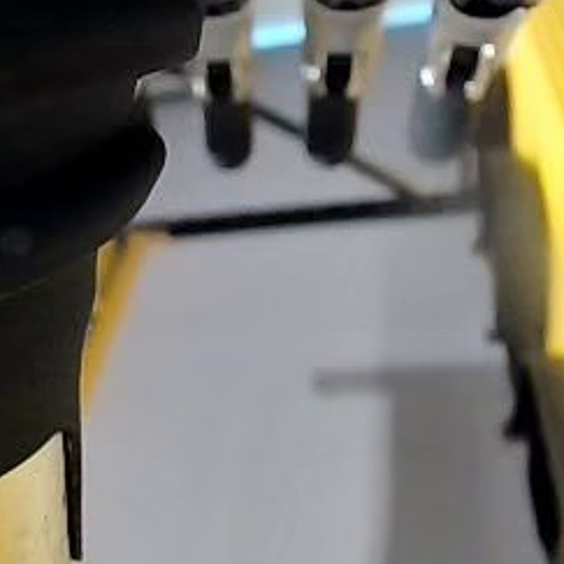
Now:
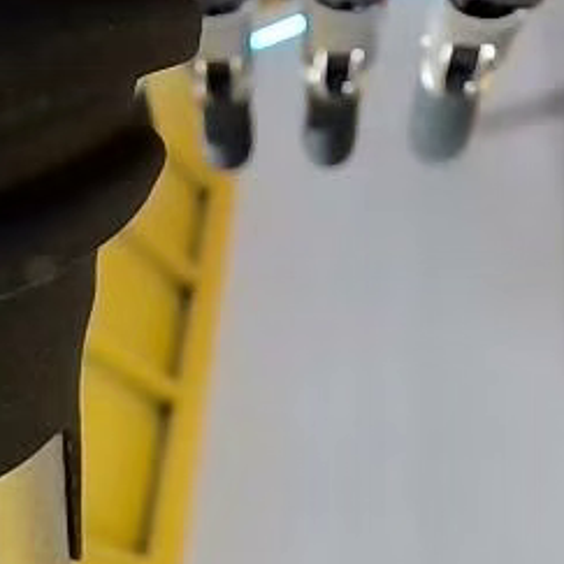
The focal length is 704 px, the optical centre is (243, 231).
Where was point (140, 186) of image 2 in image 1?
on the gripper
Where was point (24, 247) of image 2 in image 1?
on the gripper
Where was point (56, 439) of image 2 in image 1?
on the gripper
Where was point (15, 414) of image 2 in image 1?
on the gripper
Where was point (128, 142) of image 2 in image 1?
on the gripper
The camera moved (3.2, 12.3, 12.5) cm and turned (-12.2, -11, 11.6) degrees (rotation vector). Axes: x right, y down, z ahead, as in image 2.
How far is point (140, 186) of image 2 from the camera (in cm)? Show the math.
Same point in image 1: it moves with the camera, so can't triangulate
Depth by eye ~ 7.0 cm
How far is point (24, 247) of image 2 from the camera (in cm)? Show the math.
Same point in image 1: it moves with the camera, so can't triangulate
Depth by eye ~ 5.8 cm
